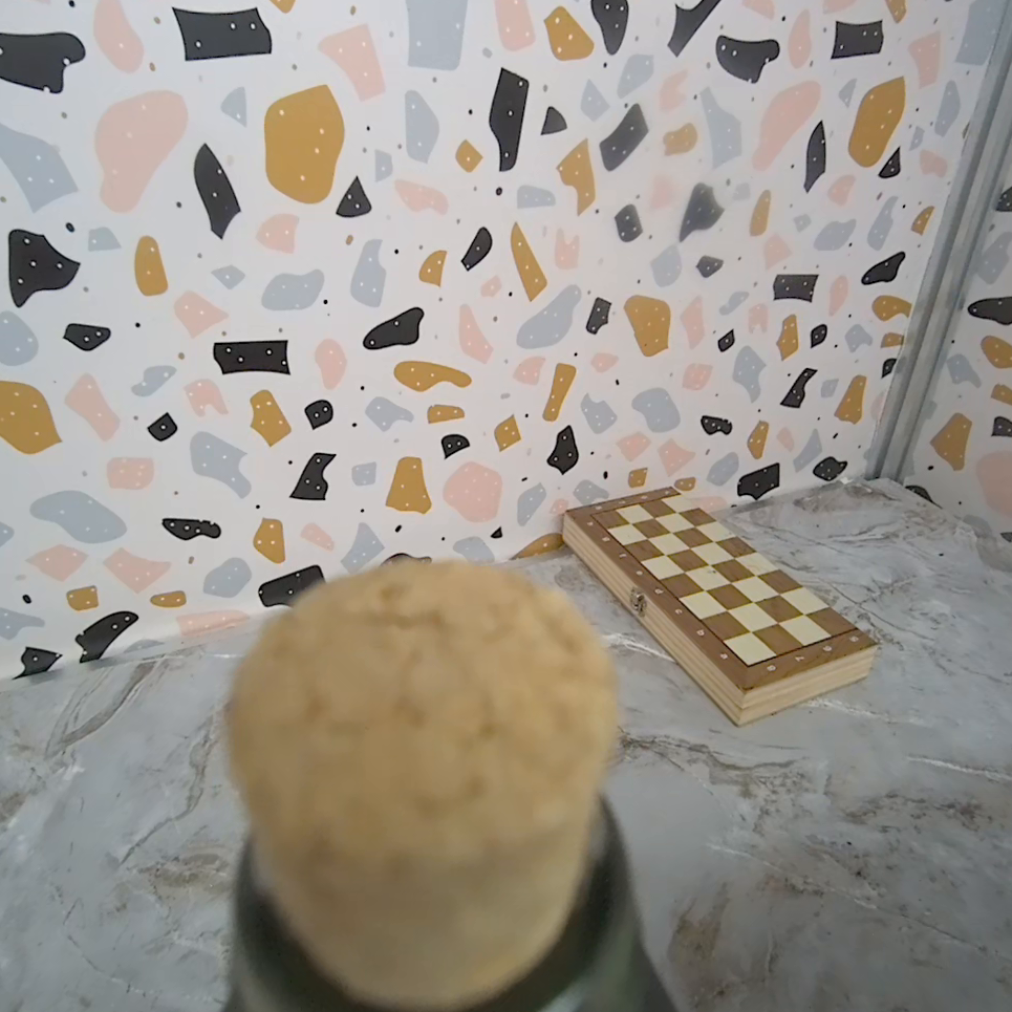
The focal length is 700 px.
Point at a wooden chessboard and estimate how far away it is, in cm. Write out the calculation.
Location: (755, 637)
Edge pixels: (583, 508), (821, 694)
Apparent size = √((821 − 583)² + (694 − 508)²) = 302 px
Physical size ≈ 24.1 cm
Depth = focal length × physical size / apparent size = 700 × 24.1 / 302 = 55.9 cm
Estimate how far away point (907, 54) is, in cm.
59.9
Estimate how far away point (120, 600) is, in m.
0.552
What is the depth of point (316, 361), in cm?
53.1
